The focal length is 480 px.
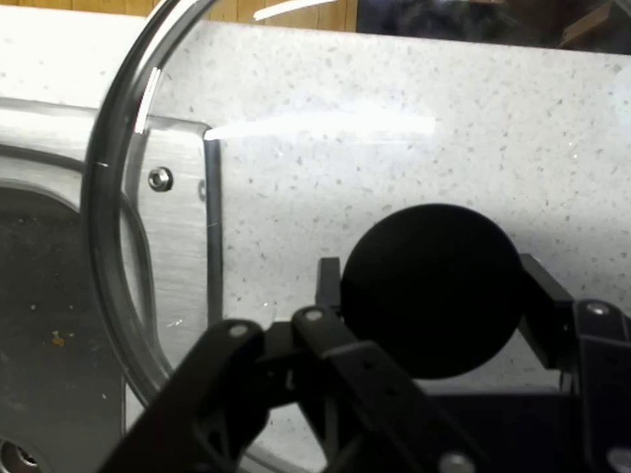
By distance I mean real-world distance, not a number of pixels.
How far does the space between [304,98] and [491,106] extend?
0.081m

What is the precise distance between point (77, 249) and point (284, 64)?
0.810ft

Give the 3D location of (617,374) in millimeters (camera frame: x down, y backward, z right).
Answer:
(26, -86, 56)

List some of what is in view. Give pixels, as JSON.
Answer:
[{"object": "glass lid", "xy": [411, 167]}]

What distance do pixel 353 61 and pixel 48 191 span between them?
0.508ft

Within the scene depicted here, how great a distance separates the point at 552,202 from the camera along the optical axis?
20.9 centimetres

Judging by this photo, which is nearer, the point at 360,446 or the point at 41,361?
the point at 360,446

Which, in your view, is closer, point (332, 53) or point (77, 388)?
point (332, 53)

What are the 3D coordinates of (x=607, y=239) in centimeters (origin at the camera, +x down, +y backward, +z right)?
(0.1, -21.1, 13.2)

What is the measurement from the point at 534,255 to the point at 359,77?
11.3 centimetres

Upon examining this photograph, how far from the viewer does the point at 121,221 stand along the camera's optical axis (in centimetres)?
22.1

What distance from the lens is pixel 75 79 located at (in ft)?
0.709

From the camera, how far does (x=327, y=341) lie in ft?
0.356

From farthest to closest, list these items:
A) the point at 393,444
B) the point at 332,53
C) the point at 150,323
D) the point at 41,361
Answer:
the point at 41,361 > the point at 150,323 > the point at 332,53 > the point at 393,444

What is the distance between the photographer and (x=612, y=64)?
0.195m

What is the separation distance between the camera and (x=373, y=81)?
205mm

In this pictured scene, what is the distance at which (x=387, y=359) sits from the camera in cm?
9.5

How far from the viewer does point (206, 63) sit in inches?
8.24
